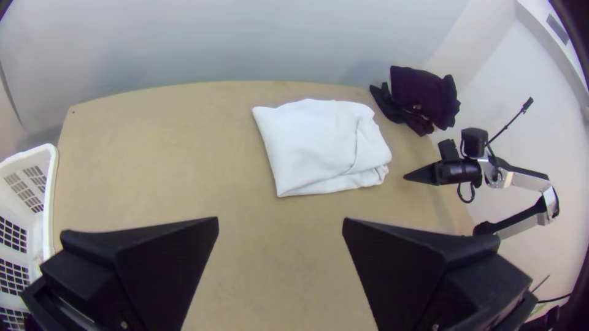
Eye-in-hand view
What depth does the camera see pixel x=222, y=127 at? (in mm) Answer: about 421 millimeters
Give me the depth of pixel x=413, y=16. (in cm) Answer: about 56.8 centimeters
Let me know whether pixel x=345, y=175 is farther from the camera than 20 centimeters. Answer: yep
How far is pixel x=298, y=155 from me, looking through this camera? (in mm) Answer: about 388 millimeters
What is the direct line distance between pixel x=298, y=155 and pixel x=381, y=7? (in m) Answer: about 0.656 meters
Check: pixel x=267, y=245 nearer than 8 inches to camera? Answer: nope
